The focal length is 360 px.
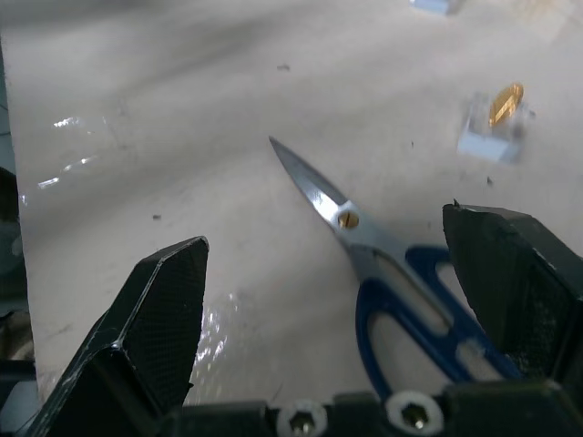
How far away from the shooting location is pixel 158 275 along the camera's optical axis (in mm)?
73

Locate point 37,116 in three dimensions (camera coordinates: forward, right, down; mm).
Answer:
(225, -158, -64)

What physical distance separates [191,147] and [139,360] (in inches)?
6.54

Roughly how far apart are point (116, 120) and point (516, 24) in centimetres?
31.5

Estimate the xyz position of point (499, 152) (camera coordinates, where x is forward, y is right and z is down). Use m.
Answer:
(0.208, 0.125, -0.038)

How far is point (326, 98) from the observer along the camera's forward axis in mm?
235

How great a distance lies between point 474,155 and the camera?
0.683 ft

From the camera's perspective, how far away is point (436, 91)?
239mm

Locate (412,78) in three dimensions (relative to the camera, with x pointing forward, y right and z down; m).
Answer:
(0.247, 0.087, -0.096)

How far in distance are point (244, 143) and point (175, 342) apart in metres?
0.156

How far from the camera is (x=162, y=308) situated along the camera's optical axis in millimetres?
72

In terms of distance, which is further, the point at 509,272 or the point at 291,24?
the point at 291,24

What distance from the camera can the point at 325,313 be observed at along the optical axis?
6.24 inches

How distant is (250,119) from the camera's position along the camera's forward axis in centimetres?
22.4

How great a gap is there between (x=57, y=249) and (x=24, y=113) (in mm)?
111

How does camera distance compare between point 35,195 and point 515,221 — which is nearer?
point 515,221

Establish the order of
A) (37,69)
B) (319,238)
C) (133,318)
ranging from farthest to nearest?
1. (37,69)
2. (319,238)
3. (133,318)

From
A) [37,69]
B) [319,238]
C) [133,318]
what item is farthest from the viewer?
[37,69]

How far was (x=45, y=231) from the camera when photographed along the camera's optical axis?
0.597 feet

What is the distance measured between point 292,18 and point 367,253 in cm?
20.9

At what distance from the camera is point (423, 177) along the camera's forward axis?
20.0 cm

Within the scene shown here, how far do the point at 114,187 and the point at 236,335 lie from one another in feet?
0.357

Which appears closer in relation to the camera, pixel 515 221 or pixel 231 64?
pixel 515 221
